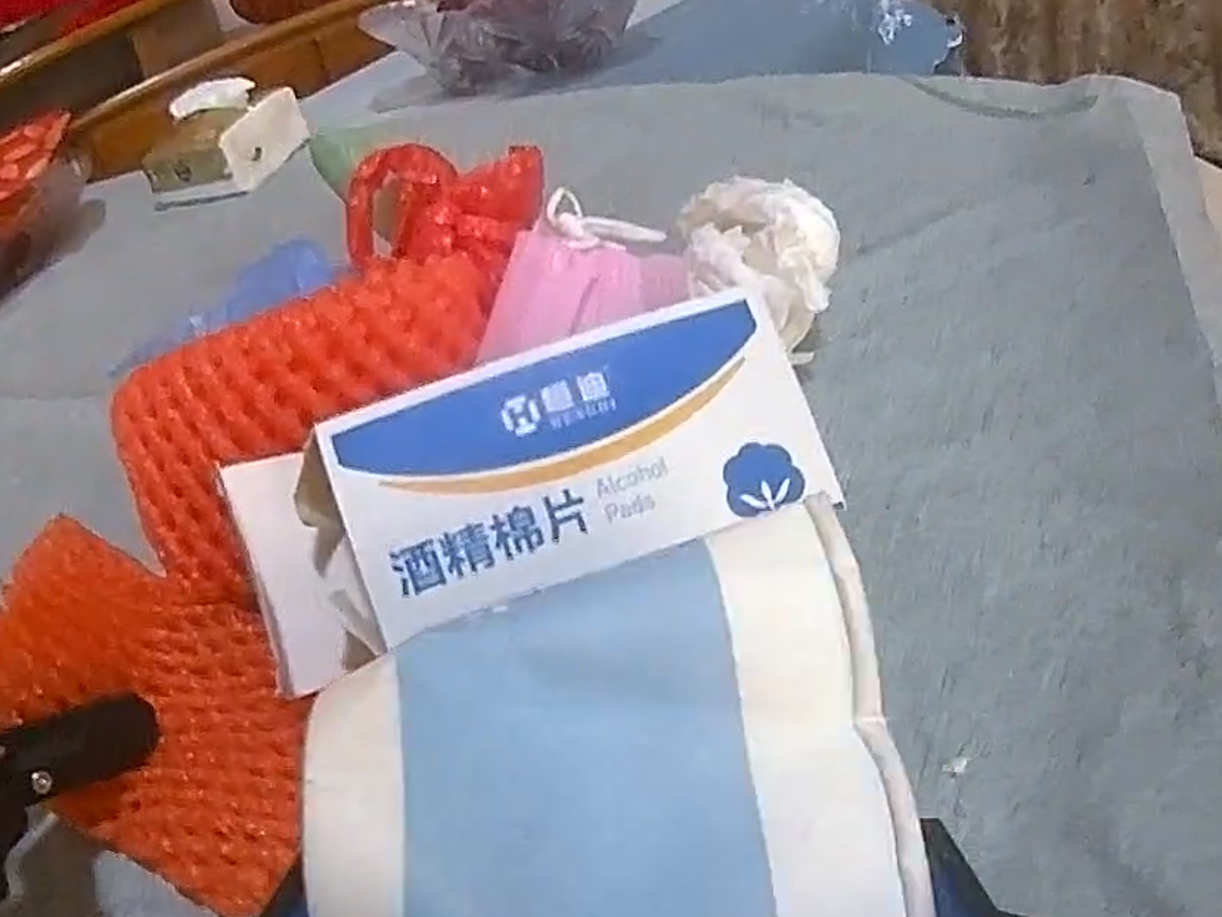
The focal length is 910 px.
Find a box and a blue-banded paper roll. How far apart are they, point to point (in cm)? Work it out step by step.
Box: pixel (583, 492), depth ≈ 18.2 cm
Blue-banded paper roll: pixel (627, 802), depth ≈ 10.3 cm
Gap in the image plane ≈ 4.5 cm
Depth gap = 18.2 - 10.3 = 7.9 cm
Straight-line distance = √(gap in the image plane² + depth gap²) = √(4.5² + 7.9²) = 9.1 cm
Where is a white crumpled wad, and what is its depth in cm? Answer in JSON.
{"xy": [760, 241], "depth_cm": 24.4}
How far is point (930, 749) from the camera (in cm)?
16.8
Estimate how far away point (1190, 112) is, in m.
1.576
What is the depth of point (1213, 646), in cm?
15.6
